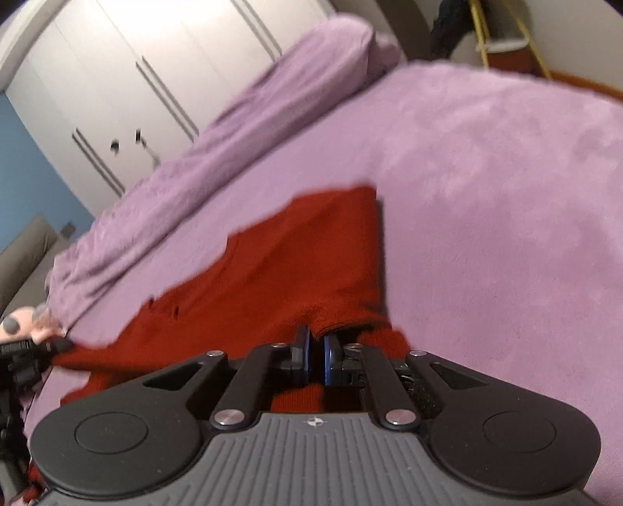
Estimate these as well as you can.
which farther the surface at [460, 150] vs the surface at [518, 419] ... surface at [460, 150]
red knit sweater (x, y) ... [296, 265]
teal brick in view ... Nope
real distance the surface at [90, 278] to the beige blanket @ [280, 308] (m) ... Beige blanket not found
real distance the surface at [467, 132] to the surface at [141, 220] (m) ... 0.800
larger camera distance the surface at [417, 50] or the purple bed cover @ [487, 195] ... surface at [417, 50]
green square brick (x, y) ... Not visible
